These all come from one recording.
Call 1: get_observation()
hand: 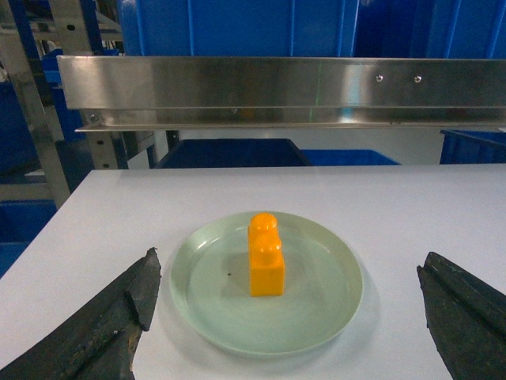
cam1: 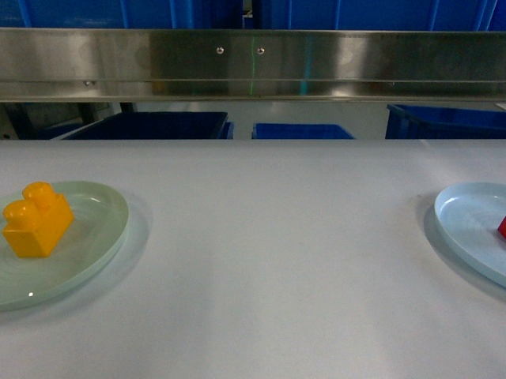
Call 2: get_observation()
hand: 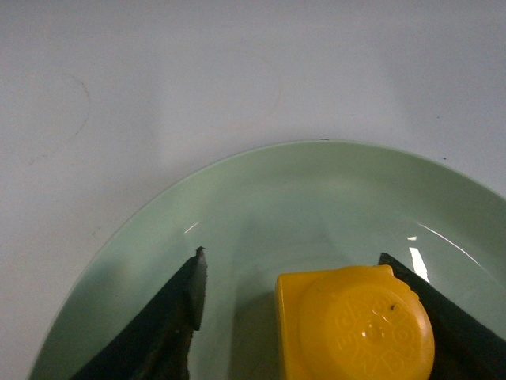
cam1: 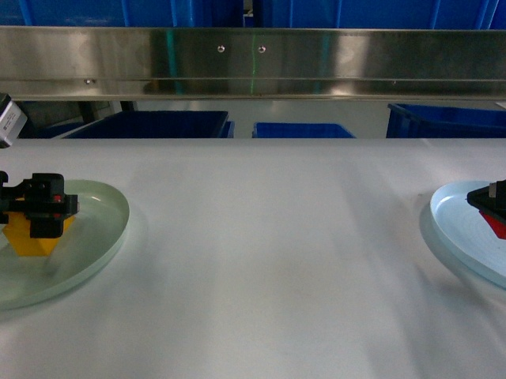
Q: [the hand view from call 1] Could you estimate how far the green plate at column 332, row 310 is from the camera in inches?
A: Looks like 11.0 in.
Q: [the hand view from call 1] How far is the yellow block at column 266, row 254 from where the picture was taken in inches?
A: 10.7 in.
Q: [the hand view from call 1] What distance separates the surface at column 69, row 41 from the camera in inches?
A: 20.1 in or so.
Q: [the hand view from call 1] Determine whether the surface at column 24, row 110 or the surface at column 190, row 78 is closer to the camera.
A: Going with the surface at column 190, row 78.
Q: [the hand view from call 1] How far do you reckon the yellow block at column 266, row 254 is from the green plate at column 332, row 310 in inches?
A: About 3.0 in apart.
